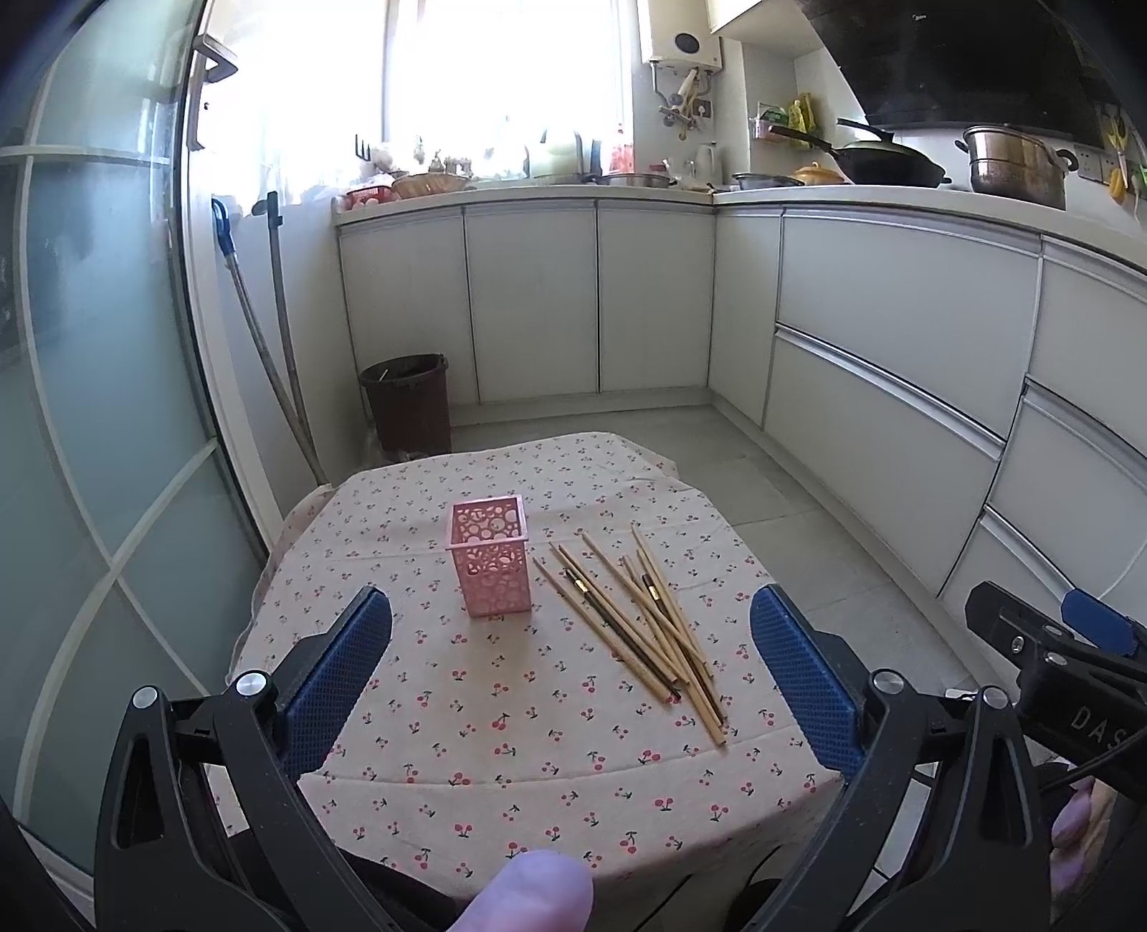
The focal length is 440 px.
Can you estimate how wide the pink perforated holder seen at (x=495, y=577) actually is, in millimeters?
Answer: About 69 mm, judging by the image.
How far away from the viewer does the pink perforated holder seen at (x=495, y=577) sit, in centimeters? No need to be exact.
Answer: The pink perforated holder seen at (x=495, y=577) sits about 42 cm away.
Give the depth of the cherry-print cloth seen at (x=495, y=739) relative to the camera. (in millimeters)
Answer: Roughly 317 mm from the viewpoint.
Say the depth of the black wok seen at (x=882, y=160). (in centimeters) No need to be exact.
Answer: Depth: 70 cm.
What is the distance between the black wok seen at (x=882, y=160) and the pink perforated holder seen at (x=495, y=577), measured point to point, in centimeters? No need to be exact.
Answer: I'd say 126 cm.
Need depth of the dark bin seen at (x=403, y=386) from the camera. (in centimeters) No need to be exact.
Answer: 109 cm or so.
